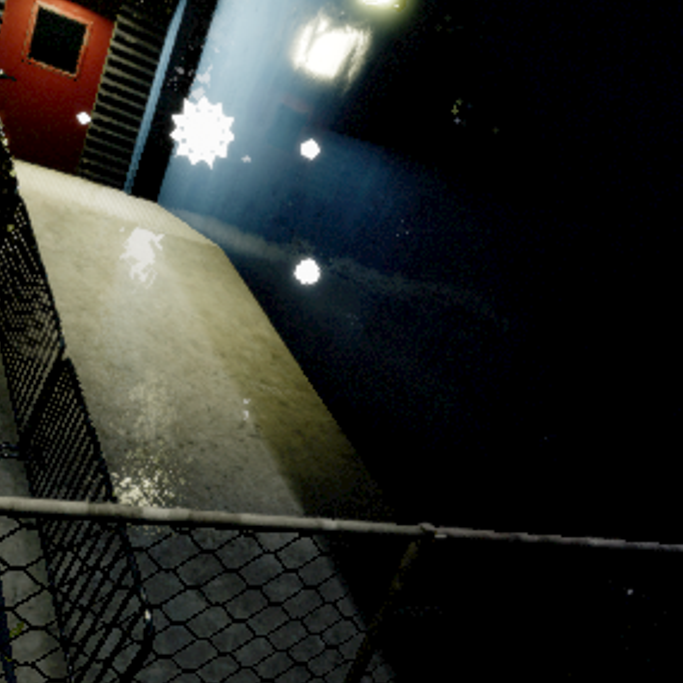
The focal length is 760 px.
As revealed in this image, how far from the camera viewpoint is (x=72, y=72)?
10796 mm

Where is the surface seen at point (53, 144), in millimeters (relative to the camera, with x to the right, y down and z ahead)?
(-4247, -2862, 10968)

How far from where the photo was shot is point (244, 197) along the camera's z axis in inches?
381

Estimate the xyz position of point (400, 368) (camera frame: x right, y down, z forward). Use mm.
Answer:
(477, 272, 6953)

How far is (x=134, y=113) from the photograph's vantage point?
11.4m

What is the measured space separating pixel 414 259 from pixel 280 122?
3.20 m

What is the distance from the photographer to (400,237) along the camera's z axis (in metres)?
7.28

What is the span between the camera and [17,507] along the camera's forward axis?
1.49m

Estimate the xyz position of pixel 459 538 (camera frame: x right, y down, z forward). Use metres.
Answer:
(0.34, 0.59, 2.29)

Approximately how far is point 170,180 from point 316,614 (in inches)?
320

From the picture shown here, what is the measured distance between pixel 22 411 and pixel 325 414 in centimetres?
314

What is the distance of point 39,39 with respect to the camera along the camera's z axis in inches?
410

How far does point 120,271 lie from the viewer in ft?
26.0

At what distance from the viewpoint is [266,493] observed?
233 inches

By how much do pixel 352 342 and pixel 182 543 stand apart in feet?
10.2

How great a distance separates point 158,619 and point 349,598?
5.15ft

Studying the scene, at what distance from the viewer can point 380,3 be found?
7451 mm
